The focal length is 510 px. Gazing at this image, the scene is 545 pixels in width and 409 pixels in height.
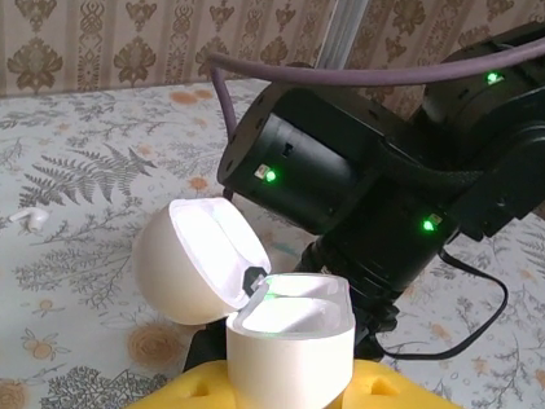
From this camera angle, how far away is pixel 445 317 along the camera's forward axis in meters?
0.499

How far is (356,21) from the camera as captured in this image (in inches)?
37.74

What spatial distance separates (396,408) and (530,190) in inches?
6.88

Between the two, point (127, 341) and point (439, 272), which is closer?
point (127, 341)

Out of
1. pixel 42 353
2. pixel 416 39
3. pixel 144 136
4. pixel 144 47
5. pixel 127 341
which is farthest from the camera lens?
pixel 416 39

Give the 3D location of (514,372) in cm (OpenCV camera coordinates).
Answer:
(22.5, 15.6, 46.2)

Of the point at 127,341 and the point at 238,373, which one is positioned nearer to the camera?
the point at 238,373

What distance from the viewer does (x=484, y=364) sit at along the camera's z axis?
0.460 m

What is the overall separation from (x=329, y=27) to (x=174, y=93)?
0.396 m

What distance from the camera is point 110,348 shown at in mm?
370

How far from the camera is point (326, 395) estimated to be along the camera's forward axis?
2.99 inches

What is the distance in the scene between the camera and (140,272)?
0.083 m

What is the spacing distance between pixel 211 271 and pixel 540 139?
0.567 feet

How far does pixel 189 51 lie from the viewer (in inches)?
31.19

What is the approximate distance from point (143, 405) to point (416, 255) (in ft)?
0.665

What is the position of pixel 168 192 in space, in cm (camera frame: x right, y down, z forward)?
(-11.1, -1.3, 54.3)

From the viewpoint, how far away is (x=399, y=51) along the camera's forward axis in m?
0.918

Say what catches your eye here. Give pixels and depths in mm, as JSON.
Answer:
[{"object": "white charging case", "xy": [288, 377], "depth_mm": 74}]
